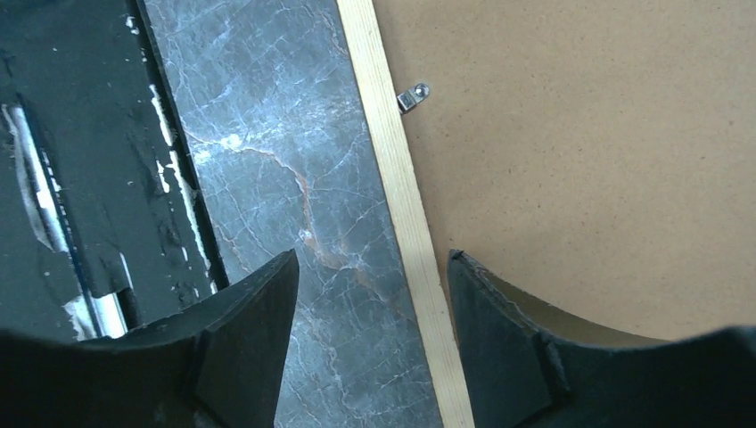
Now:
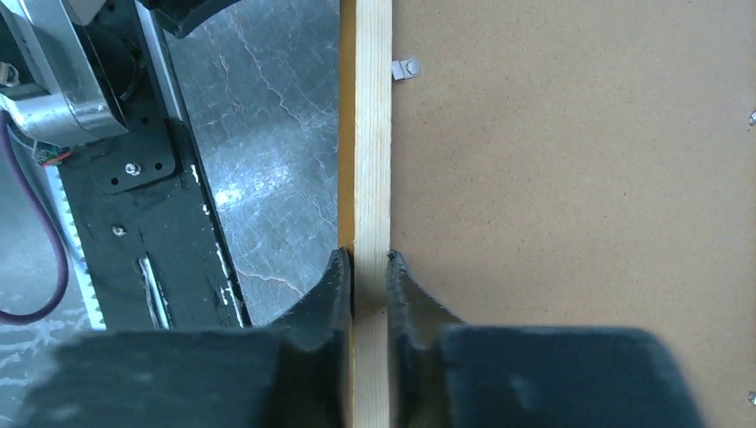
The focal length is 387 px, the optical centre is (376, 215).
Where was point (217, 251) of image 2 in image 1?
[153, 101]
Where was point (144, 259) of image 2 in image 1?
[15, 107]
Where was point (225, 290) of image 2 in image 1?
[165, 167]
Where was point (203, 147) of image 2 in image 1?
out of view
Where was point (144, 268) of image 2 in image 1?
[14, 123]
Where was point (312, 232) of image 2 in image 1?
[321, 70]
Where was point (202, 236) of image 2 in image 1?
[125, 72]
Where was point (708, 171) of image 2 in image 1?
out of view
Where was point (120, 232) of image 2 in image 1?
out of view
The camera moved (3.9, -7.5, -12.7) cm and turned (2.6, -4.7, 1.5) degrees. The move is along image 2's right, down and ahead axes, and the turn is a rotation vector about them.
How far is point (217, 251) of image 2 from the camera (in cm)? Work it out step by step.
In image 1: (153, 101)
Lens distortion: small
With the camera's turn undone = (153, 101) rotated by (-2.6, 4.7, -1.5) degrees = (193, 129)
Disparity in y = 129 - 251 = -122 px
Pixels from centre = 129 - 215 = -86 px
Depth = (focal length * move down - pixels from centre * move ahead) / disparity = (387 * (-7.5) - (-86) * (-12.7)) / (-122) = (-2902.5 - 1092.2) / (-122) = -3994.7 / (-122) = 32.7 cm
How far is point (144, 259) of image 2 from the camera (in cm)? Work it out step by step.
In image 1: (15, 107)
Lens distortion: small
With the camera's turn undone = (15, 107) rotated by (-2.6, 4.7, -1.5) degrees = (71, 141)
Disparity in y = 141 - 259 = -118 px
Pixels from centre = 141 - 215 = -74 px
Depth = (focal length * move down - pixels from centre * move ahead) / disparity = (387 * (-7.5) - (-74) * (-12.7)) / (-118) = (-2902.5 - 939.8) / (-118) = -3842.3 / (-118) = 32.6 cm
